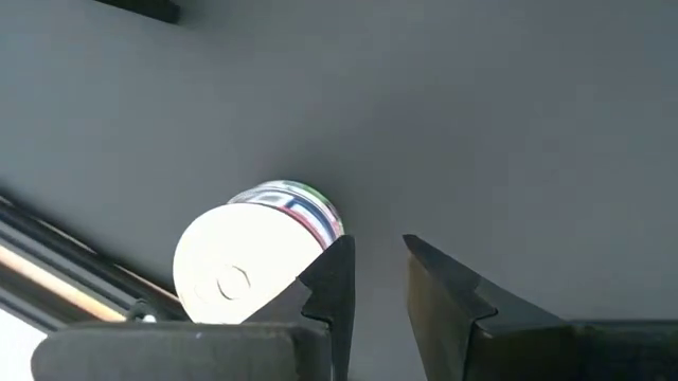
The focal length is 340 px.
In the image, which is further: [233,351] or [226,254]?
[226,254]

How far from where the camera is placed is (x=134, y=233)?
10.06 inches

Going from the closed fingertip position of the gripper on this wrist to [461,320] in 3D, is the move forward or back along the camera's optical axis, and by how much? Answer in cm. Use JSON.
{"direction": "back", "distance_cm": 4.9}

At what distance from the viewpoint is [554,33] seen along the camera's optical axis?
20.3 cm

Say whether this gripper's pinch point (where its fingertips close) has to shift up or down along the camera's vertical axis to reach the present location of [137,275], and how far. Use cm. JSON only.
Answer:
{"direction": "down", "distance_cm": 4.4}

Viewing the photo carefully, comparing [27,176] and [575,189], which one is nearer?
[575,189]

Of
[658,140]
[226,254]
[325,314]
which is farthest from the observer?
[658,140]

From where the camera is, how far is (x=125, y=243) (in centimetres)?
25.8

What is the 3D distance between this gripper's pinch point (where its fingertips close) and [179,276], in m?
0.119

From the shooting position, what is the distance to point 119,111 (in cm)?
23.6

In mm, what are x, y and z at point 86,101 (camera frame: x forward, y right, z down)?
(236, -178, -65)

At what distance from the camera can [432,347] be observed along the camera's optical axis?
0.250 ft

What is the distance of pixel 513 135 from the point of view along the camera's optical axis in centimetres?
21.7

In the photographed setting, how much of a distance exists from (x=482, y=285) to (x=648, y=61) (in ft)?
0.733

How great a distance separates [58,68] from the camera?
233 millimetres

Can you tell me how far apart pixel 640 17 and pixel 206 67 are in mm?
264

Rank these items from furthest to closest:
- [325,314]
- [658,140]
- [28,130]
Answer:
[28,130]
[658,140]
[325,314]

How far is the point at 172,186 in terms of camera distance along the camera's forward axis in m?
0.245

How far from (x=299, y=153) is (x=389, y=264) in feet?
0.327

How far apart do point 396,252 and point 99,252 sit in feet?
0.743

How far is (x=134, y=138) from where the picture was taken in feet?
0.785

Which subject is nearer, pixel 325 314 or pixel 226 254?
pixel 325 314

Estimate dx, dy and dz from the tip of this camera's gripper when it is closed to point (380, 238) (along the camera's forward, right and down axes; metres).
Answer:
(0.130, 0.017, 0.012)

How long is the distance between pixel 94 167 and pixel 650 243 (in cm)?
38.8

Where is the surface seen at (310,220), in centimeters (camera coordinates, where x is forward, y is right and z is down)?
(18.3, -1.6, 1.4)

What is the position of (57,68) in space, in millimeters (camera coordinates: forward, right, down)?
(233, -195, -86)

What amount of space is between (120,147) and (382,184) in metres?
0.187
